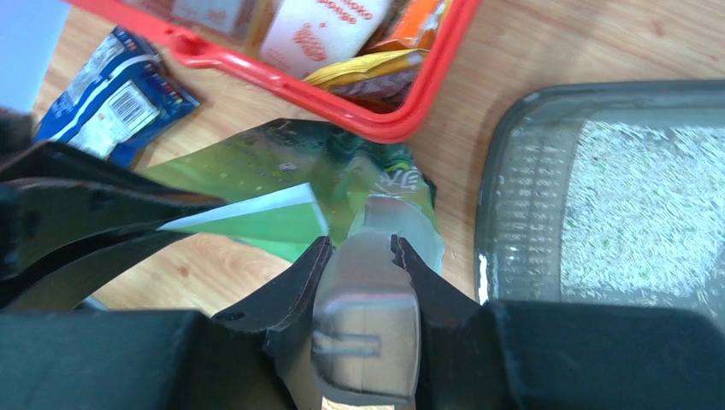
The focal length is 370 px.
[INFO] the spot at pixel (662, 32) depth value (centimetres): 36.2
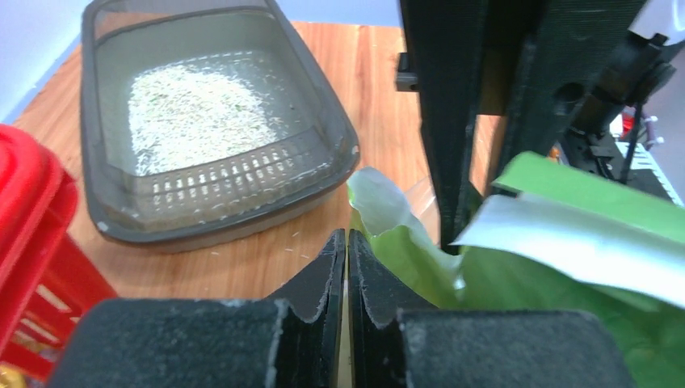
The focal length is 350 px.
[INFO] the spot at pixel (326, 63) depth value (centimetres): 54.9
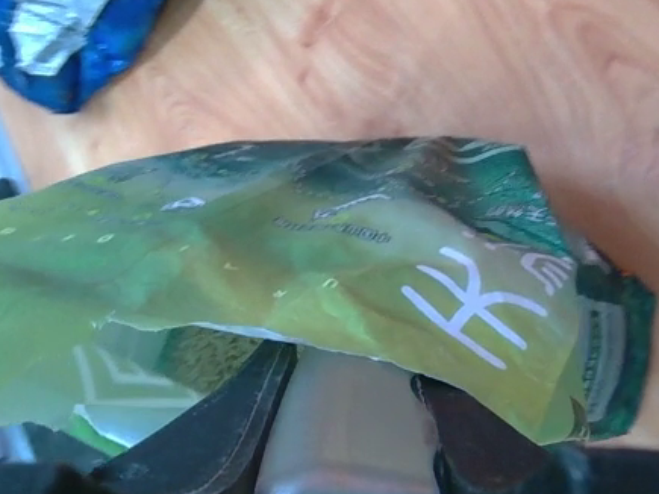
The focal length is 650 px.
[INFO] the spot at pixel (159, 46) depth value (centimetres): 47.4
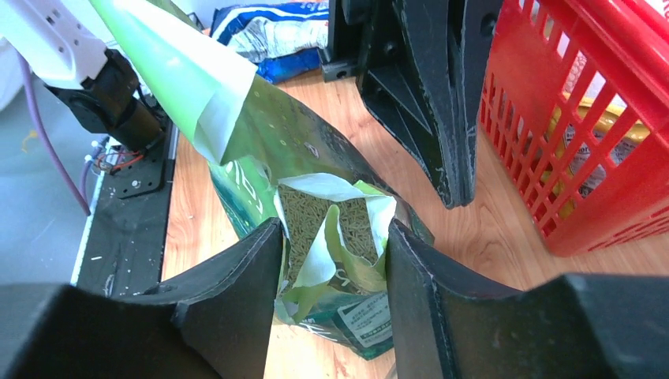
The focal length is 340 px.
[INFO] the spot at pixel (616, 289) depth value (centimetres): 3.3
